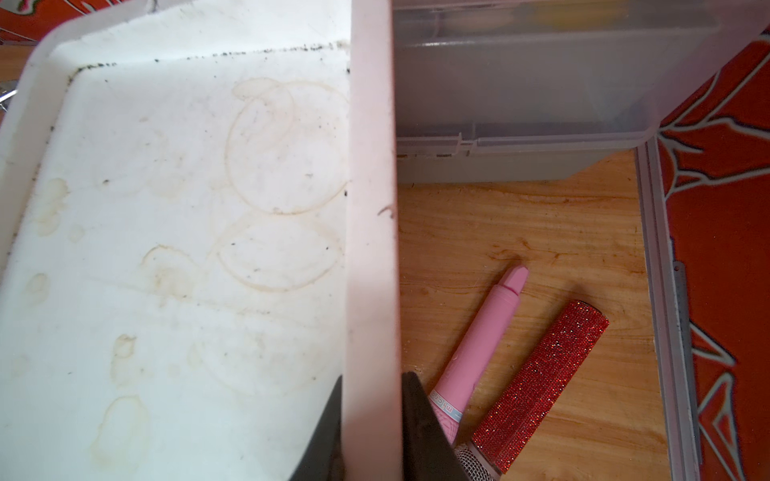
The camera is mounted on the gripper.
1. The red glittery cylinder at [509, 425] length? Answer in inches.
7.2 in.
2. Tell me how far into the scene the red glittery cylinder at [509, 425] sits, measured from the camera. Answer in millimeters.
270 mm.
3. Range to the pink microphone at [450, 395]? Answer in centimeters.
28.1 cm.
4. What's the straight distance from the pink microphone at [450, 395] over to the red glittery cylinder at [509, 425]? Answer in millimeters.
61 mm.
